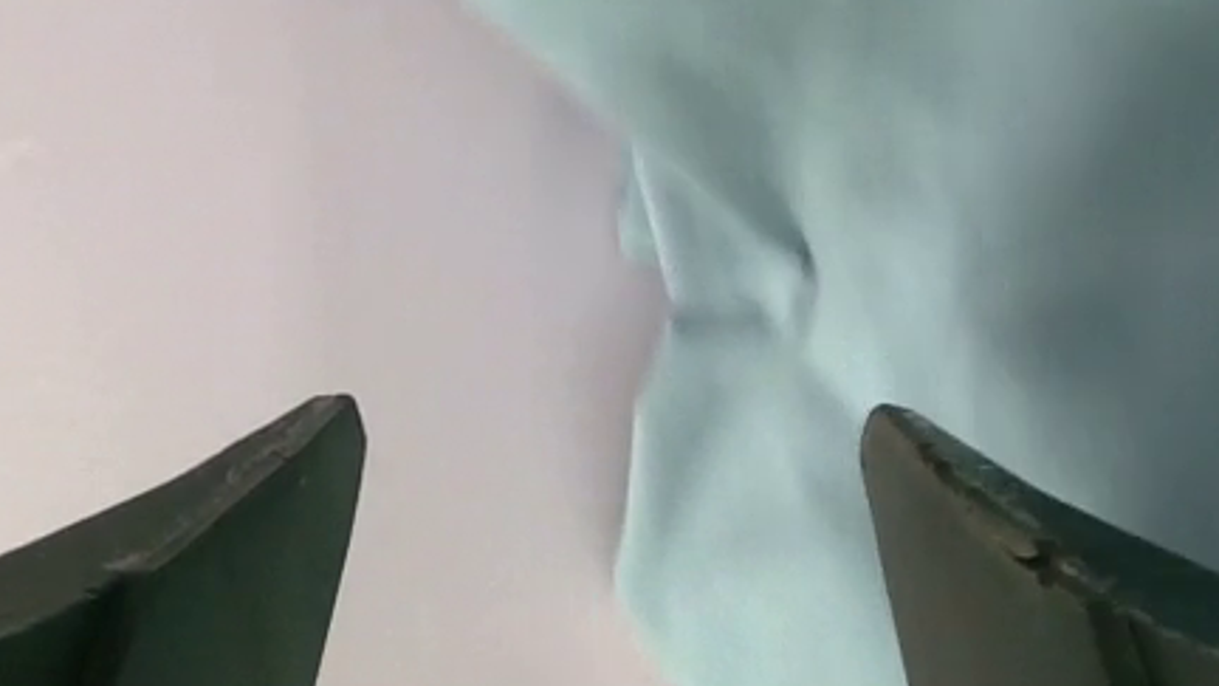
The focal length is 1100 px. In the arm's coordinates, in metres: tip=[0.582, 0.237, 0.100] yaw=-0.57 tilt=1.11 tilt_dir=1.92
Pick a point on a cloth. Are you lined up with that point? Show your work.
Cloth: at (1062, 77)
Going straight down, the gripper lands at: (891, 360)
Offset right in the picture ≈ 0.022 m
Offset up in the picture ≈ 0.047 m
Picture right, in the arm's axes = (cos(yaw), sin(yaw)) = (cos(-0.57), sin(-0.57)) = (0.842, -0.540)
Picture up, in the arm's axes = (-sin(yaw), cos(yaw)) = (0.540, 0.842)
Move = offset right × picture right + offset up × picture up = 0.022 × (0.842, -0.540) + 0.047 × (0.540, 0.842) = (0.044, 0.028) m
Target = tip + move = (0.582, 0.237) + (0.044, 0.028) = (0.626, 0.265) m
Length of the move = √(0.044² + 0.028²) = 0.052 m
Lined up (within 0.02 m)? 0.052 ≥ 0.02, so no
